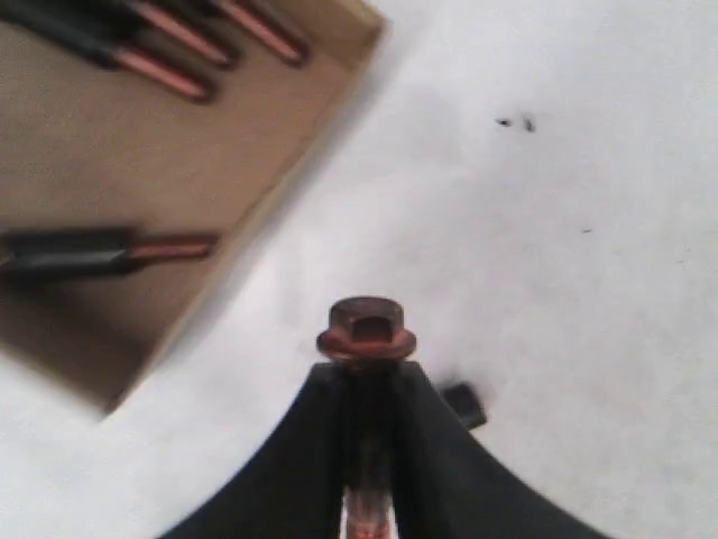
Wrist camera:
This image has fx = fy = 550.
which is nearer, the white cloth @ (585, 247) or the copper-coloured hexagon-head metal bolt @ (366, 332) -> copper-coloured hexagon-head metal bolt
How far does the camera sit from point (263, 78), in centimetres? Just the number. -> 22.9
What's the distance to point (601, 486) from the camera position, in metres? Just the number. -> 0.251
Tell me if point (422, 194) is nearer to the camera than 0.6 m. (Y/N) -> Y.
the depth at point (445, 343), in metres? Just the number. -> 0.241
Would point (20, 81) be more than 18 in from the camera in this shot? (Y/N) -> N.
